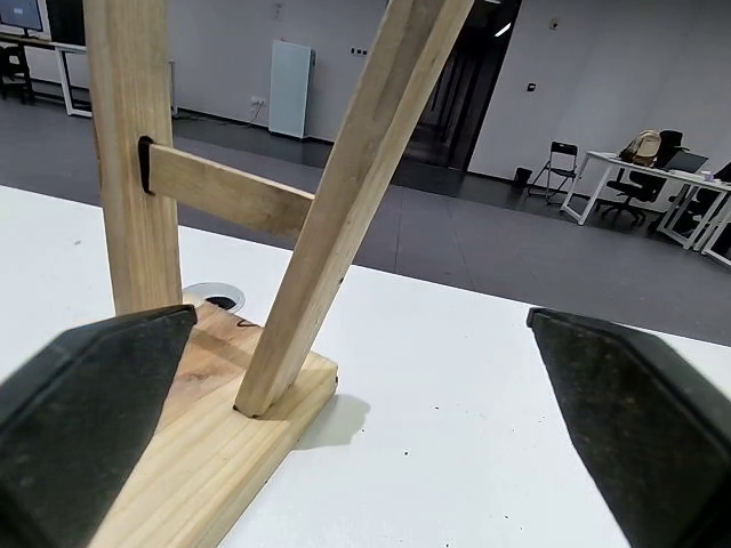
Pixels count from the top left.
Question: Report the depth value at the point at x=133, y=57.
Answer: 0.185 metres.

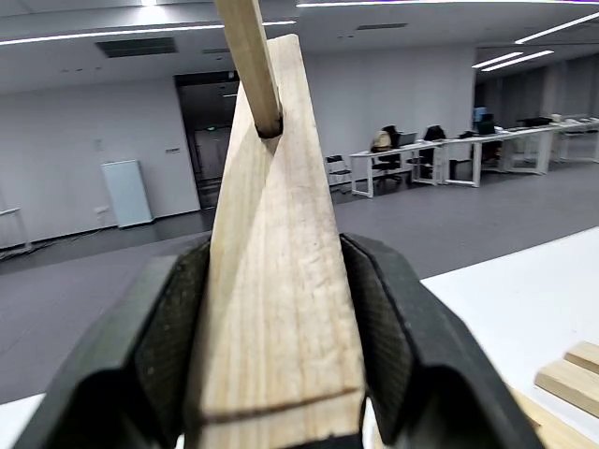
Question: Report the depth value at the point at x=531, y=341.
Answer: 0.364 metres.

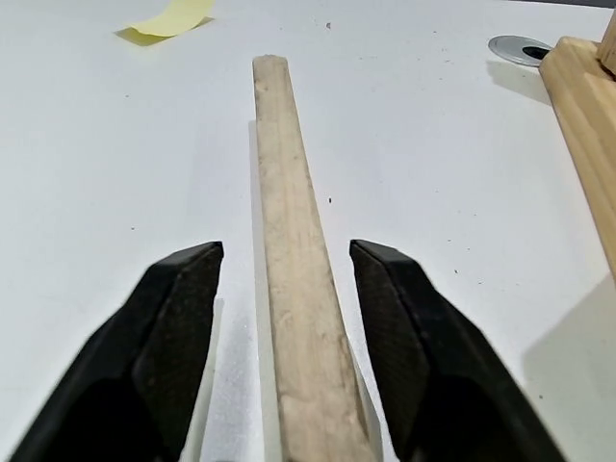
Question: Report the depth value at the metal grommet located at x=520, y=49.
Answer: 0.255 metres.

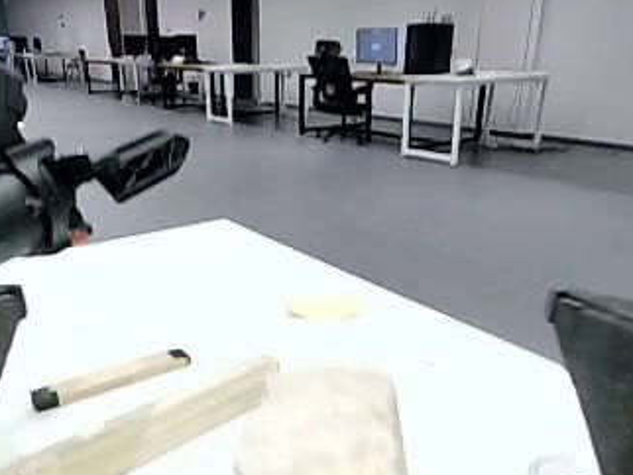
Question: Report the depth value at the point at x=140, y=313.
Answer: 0.642 metres.

